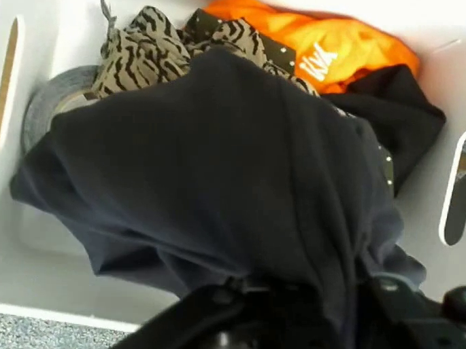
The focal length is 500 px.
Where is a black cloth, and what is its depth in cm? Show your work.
Location: (384, 99)
Endpoints: (362, 78), (423, 156)
Size in pixels = sqrt((423 - 362)^2 + (156 - 78)^2) = 99 px
Real size ≈ 9.0 cm
Distance from the camera = focal length * real size / size in pixels = 500 * 9.0 / 99 = 45.5 cm
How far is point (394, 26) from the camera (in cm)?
44.9
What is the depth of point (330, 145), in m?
0.136
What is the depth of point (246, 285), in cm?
12.8
